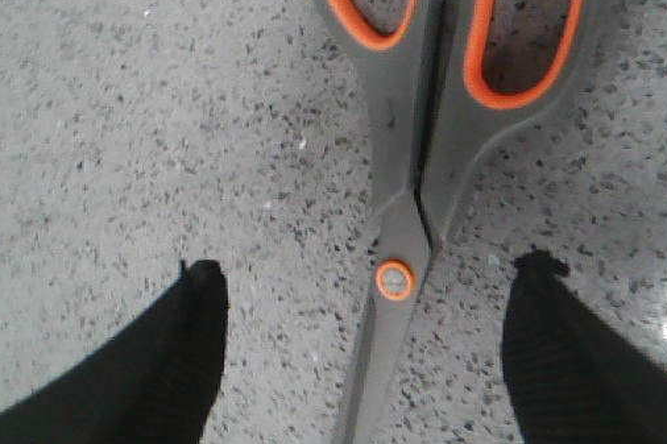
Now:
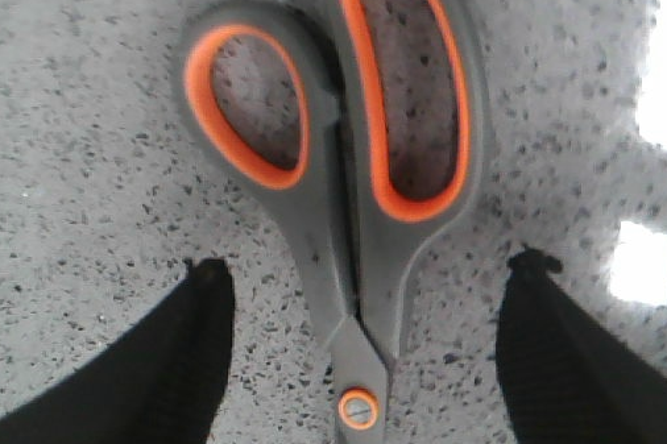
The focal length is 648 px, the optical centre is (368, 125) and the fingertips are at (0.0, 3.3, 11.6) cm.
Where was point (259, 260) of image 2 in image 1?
[337, 121]
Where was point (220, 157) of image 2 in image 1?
[326, 9]
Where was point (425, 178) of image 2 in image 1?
[516, 75]
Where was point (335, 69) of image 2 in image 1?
out of view
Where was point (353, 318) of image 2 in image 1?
[412, 193]
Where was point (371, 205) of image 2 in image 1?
[458, 80]
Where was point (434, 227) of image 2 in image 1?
[513, 120]
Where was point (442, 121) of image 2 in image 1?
[549, 21]
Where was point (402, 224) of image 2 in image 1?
[483, 109]
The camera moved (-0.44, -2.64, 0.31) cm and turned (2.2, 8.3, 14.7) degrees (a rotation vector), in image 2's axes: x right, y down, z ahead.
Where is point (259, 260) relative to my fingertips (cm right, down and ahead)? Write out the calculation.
Match in image 1: (337, 121)
Lens distortion: small
Corrected for the turn = (337, 121) rotated by (-2.2, -8.3, -14.7) degrees = (246, 166)
Disparity in y = 166 - 260 = -94 px
Pixels from centre = 166 - 125 = 41 px
Depth = (focal length * move down - pixels from centre * move ahead) / disparity = (648 * (-2.64) - 41 * 0.31) / (-94) = (-1710.72 - 12.71) / (-94) = -1723.43 / (-94) = 18.3 cm
Right of the camera = (x - centre x) * depth / focal length = (259 - 368) * 18.3 / 648 = -3.1 cm
Down from the camera = (y - centre y) * depth / focal length = (260 - 125) * 18.3 / 648 = 3.8 cm
From the fingertips = (right, down, depth) - fingertips = (-3.1, 3.8, 18.3) - (0.0, 3.3, 11.6) = (-3.1, 0.5, 6.7) cm
Between the fingers? no
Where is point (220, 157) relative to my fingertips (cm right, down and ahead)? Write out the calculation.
Match in image 1: (326, 9)
Lens distortion: small
Corrected for the turn = (326, 9) rotated by (-2.2, -8.3, -14.7) degrees = (206, 59)
Disparity in y = 59 - 157 = -98 px
Pixels from centre = 59 - 125 = -66 px
Depth = (focal length * move down - pixels from centre * move ahead) / disparity = (648 * (-2.64) - (-66) * 0.31) / (-98) = (-1710.72 - (-20.46)) / (-98) = -1690.26 / (-98) = 17.2 cm
Right of the camera = (x - centre x) * depth / focal length = (220 - 368) * 17.2 / 648 = -3.9 cm
Down from the camera = (y - centre y) * depth / focal length = (157 - 125) * 17.2 / 648 = 0.8 cm
From the fingertips = (right, down, depth) - fingertips = (-3.9, 0.8, 17.2) - (0.0, 3.3, 11.6) = (-3.9, -2.5, 5.6) cm
Between the fingers? no
